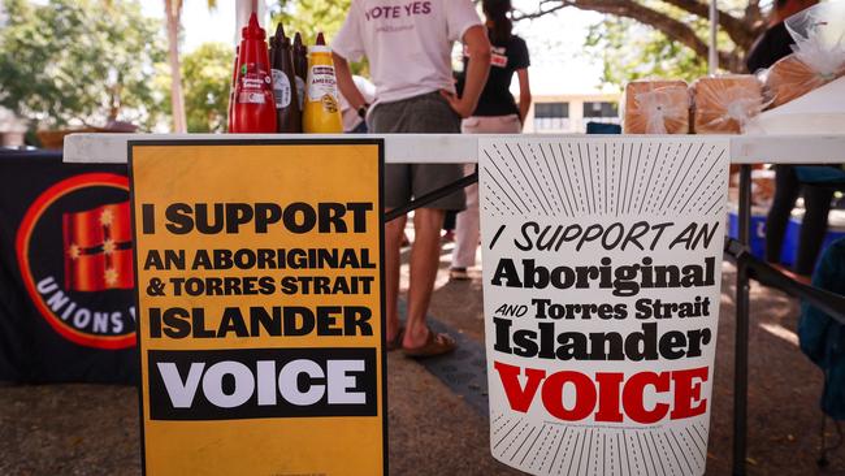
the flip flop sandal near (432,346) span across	0.09 m.
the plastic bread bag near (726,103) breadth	0.12 m.
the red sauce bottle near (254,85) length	0.22 m.
